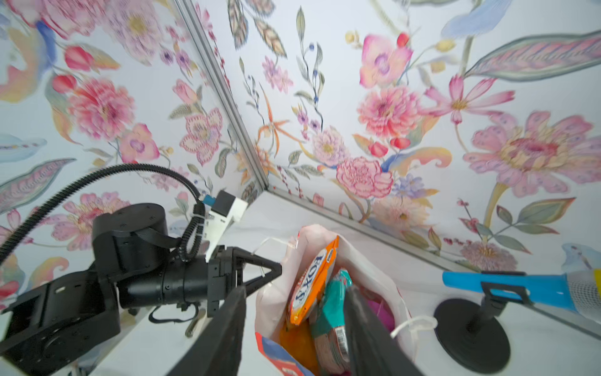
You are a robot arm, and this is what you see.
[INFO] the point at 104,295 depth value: 9.2 in
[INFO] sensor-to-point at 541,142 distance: 12.0 in
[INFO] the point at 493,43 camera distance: 10.8 in
